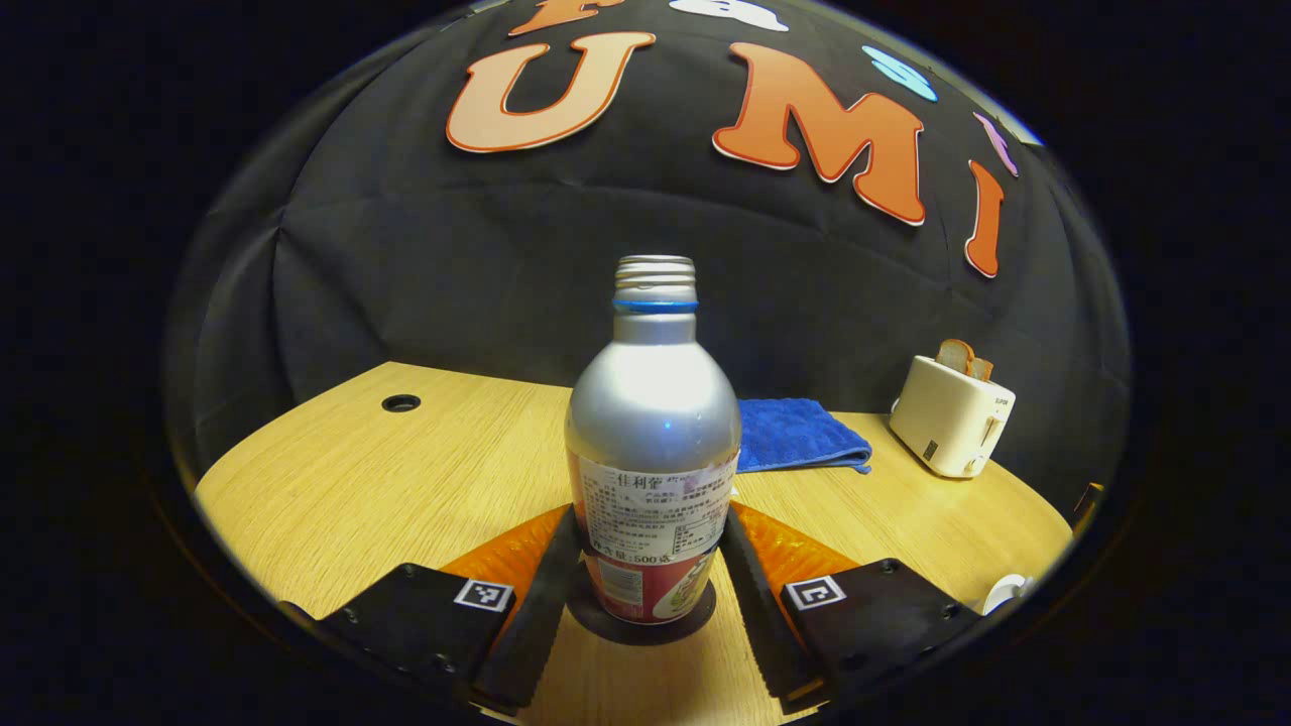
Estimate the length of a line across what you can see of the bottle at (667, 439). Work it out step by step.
Real span ≈ 5.4 cm
Edges: (566, 439), (739, 439)
Span in pixels = 739 - 566 = 173 px
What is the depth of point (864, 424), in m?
0.469
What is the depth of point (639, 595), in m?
0.104
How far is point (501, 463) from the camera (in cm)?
26.6
